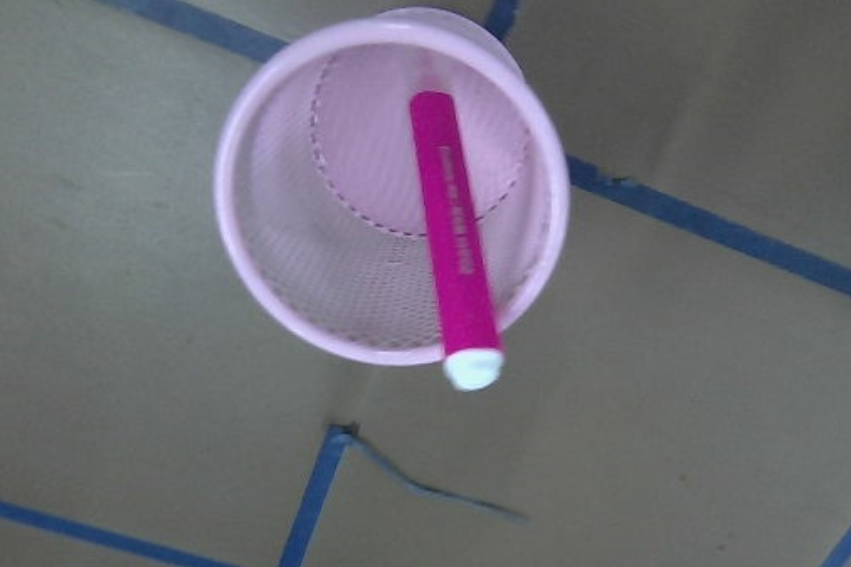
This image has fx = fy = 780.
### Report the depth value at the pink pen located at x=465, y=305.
19.8 cm

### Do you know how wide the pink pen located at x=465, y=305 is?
1.3 cm

